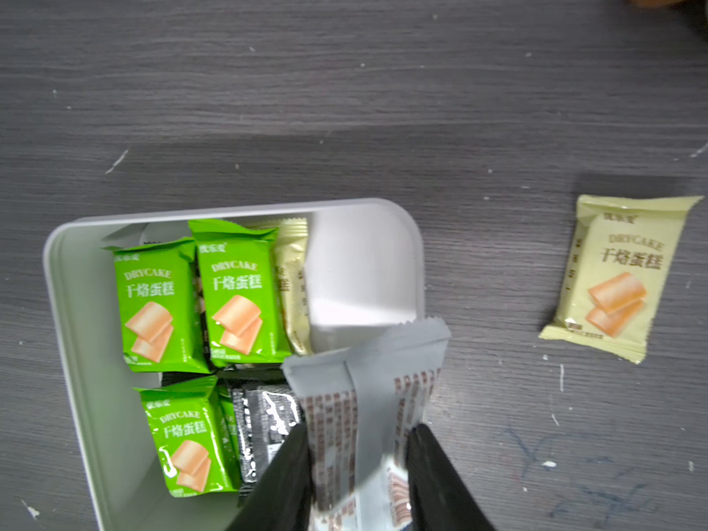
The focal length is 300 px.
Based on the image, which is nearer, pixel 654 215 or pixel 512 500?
pixel 654 215

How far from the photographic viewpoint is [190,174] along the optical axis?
0.654 feet

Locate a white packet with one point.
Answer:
(366, 367)

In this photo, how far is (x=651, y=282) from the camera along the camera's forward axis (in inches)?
5.75

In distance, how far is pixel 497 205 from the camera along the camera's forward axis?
167 mm

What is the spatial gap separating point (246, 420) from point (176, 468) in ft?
0.189

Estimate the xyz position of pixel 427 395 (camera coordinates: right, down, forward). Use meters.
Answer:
(0.019, 0.032, 0.076)

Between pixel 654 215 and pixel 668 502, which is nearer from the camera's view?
pixel 654 215

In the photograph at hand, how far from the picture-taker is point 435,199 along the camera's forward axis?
0.173 metres

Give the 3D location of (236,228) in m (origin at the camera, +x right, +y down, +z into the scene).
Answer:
(-0.061, -0.018, 0.162)

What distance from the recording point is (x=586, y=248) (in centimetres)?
14.9

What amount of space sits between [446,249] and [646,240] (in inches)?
3.93

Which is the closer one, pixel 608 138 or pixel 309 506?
pixel 309 506

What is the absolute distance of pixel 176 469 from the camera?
0.189m

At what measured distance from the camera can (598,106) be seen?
0.151 m

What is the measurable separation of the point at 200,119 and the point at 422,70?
138 mm

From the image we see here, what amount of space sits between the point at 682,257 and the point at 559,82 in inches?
4.41

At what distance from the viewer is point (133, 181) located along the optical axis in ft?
0.681
